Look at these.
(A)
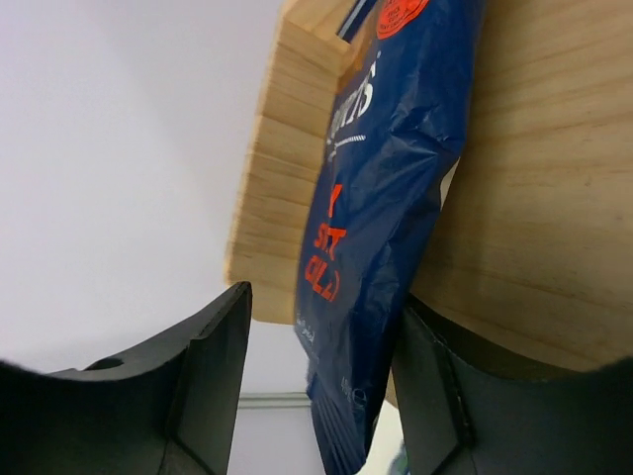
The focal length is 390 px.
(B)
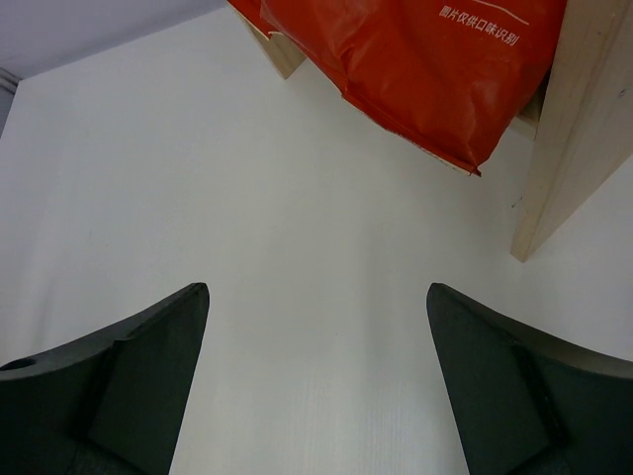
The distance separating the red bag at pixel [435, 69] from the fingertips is 4 inches.
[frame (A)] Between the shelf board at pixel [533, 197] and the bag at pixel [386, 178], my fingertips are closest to the bag.
